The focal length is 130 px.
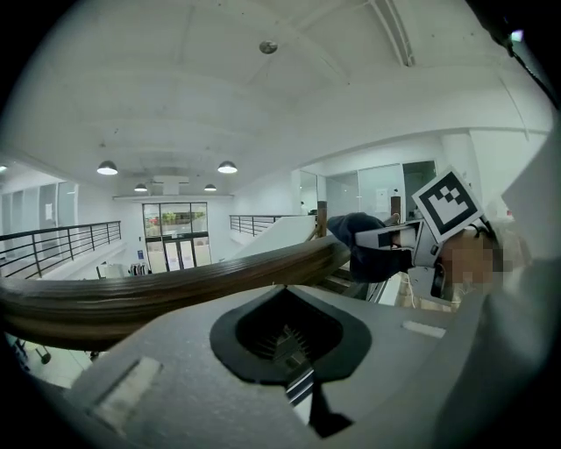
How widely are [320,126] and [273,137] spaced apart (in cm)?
160.9

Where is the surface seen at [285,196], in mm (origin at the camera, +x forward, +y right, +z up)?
(3746, 86, 655)

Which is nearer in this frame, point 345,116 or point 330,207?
point 345,116

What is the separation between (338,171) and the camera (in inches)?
157.29

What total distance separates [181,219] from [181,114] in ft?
18.096

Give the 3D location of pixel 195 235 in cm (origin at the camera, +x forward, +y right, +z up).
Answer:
(661.5, -480.4, -87.5)

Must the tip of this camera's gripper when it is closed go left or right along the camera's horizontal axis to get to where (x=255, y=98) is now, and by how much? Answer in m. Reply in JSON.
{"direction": "left", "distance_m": 0.597}

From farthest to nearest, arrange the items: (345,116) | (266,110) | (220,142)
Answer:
1. (220,142)
2. (266,110)
3. (345,116)

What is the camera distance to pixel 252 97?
2.257 metres

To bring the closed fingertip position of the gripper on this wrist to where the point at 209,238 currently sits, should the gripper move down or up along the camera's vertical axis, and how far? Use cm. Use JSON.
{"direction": "down", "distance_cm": 100.0}

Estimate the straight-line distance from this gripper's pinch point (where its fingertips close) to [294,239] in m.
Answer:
2.174

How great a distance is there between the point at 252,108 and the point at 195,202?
593.4 cm

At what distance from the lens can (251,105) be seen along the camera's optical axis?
2.471m

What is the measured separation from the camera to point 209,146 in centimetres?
376.9

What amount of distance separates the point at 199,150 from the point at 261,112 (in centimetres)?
253.6

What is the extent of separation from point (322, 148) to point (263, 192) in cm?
273.6

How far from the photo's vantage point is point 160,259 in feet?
17.695

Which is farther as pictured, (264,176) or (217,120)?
(264,176)

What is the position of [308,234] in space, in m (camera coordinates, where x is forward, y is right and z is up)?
(2.482, 0.507, -0.281)

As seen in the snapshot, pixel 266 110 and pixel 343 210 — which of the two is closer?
pixel 266 110

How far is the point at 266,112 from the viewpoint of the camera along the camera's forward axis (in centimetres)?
274.5

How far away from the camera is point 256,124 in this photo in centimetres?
316.4

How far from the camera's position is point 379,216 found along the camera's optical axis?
10.542 ft

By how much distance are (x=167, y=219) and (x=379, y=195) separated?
901.6 cm

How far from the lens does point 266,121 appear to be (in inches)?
120.84

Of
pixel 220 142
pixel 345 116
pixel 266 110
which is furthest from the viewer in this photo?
pixel 220 142

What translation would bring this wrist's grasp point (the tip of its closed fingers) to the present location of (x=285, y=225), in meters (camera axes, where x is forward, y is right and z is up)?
(2.035, 0.041, -0.044)
